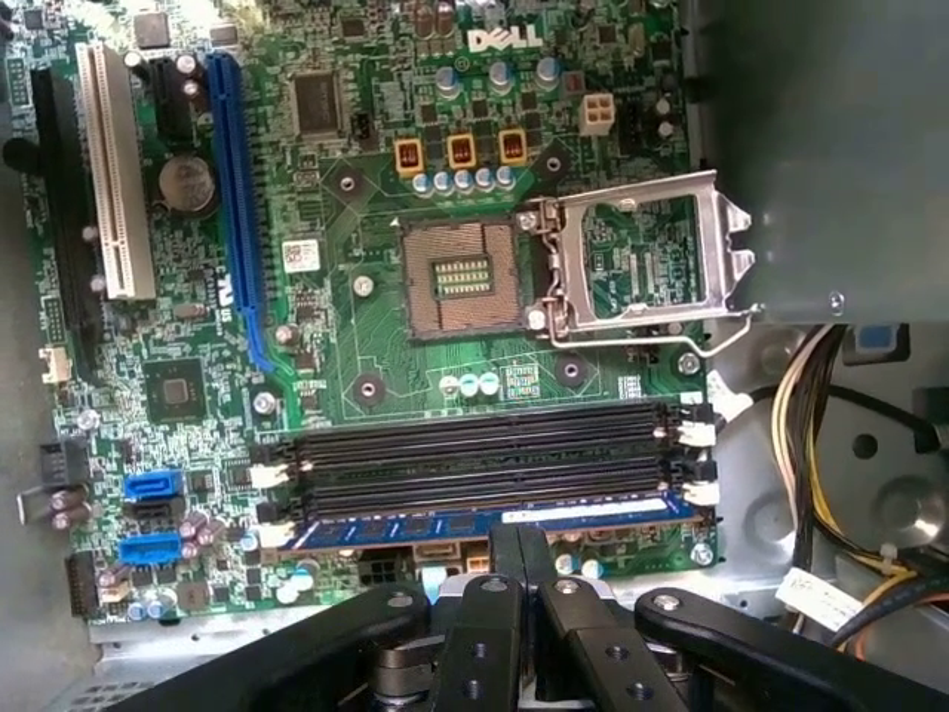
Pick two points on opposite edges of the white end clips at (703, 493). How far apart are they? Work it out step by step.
Physical span ≈ 1.2 cm
Opposite edges: (682, 495), (719, 492)
Span in the image = √((719 − 682)² + (495 − 492)²) = 37 px
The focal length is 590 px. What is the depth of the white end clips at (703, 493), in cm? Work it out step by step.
Distance = focal length × physical span / span in the image = 590 × 1.2 / 37 = 19.1 cm
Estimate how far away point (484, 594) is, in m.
0.106
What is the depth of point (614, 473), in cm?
21.3
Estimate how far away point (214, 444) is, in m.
0.218
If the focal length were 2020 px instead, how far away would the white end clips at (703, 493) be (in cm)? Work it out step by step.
Distance = focal length × physical span / span in the image = 2020 × 1.2 / 37 = 65.5 cm
